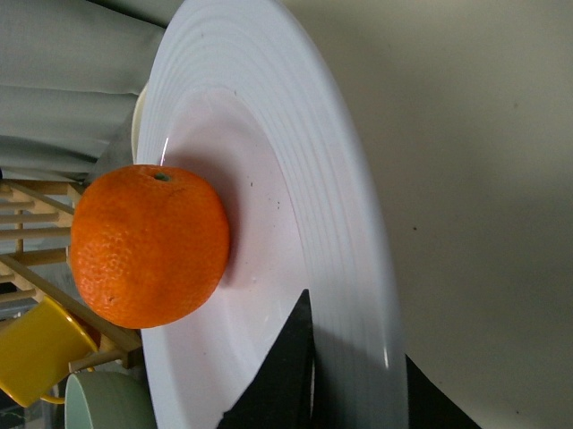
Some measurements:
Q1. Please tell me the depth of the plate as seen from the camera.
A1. It's roughly 3 in from the lens.

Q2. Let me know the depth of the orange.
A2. Somewhere near 5 in.

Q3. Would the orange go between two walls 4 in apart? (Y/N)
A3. Y

